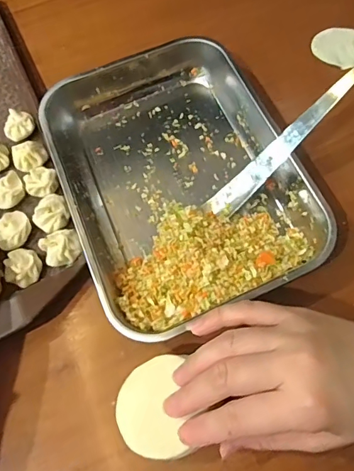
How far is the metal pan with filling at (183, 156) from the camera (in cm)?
38.4
